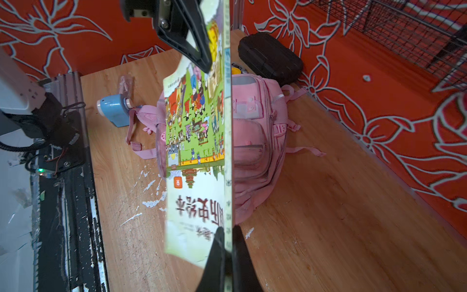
The forward distance from the fingertips along the tool axis to the bag near (261, 122) is 38 centimeters.
To be in line with the bag near (261, 122), the fingertips should slide 10 centimeters to the right.
